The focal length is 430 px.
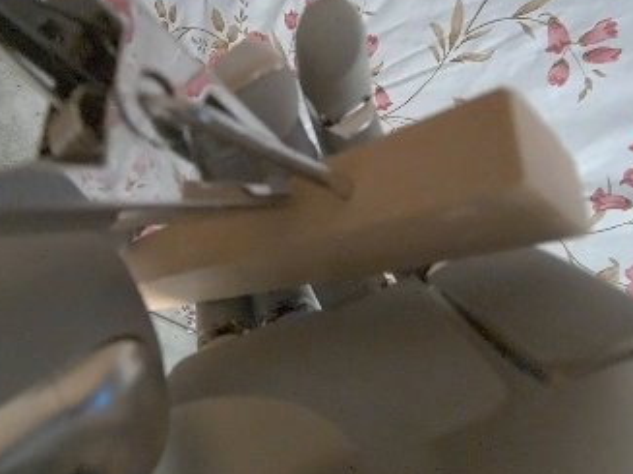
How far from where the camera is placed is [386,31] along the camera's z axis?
471 millimetres

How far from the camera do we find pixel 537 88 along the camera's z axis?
17.69 inches

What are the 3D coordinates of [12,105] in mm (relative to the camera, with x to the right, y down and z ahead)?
(-572, -227, 712)

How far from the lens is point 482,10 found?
1.419 feet

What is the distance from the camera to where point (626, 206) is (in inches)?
18.52

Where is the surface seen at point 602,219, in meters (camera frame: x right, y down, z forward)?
(0.276, -0.018, 0.485)

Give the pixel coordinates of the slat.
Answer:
(384, 206)

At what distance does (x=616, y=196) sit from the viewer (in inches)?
18.50

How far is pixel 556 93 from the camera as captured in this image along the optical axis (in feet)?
1.464

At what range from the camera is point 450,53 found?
460mm

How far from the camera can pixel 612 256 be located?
0.497 m
